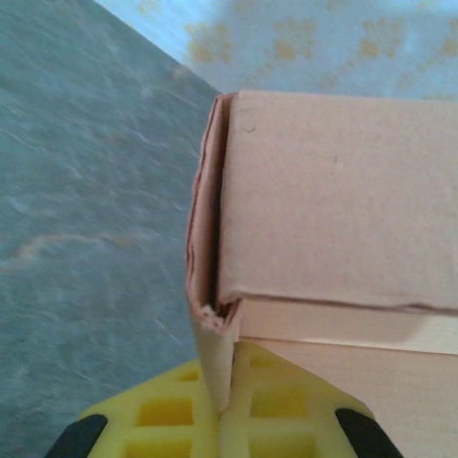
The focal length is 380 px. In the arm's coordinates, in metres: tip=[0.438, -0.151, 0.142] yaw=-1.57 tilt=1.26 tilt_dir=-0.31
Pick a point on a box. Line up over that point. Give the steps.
Box: pixel (375, 191)
Spot straight below the gripper: (31, 438)
Offset right in the picture ≈ -0.022 m (as if seen from straight overhead; perspective puts the point's pixel right of the landing spot)
Offset up in the picture ≈ 0.006 m
Picture right, in the arm's axes = (cos(yaw), sin(yaw)) = (cos(-1.57), sin(-1.57)) = (0.001, -1.000)
Picture up, in the arm's axes = (-sin(yaw), cos(yaw)) = (1.000, 0.001)
Move = offset right * picture right + offset up * picture up = -0.022 * (0.001, -1.000) + 0.006 * (1.000, 0.001) = (0.006, 0.022) m
Goal = tip + move = (0.438, -0.151) + (0.006, 0.022) = (0.444, -0.129) m
Length of the move = sqrt(0.006^2 + 0.022^2) = 0.023 m
Already lined up (within 0.02 m)? 0.023 >= 0.02, so no
